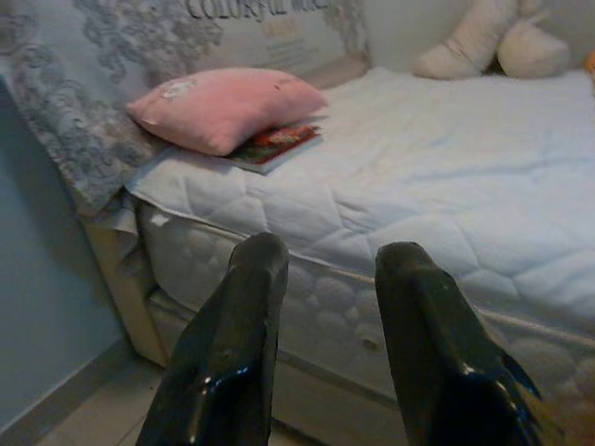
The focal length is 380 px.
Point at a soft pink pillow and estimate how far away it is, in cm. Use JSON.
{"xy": [222, 108], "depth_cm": 68.0}
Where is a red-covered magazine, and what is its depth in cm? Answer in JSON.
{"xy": [276, 146], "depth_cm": 70.2}
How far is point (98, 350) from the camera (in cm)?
93.7
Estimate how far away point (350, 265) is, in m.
0.53
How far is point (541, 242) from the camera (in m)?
0.44
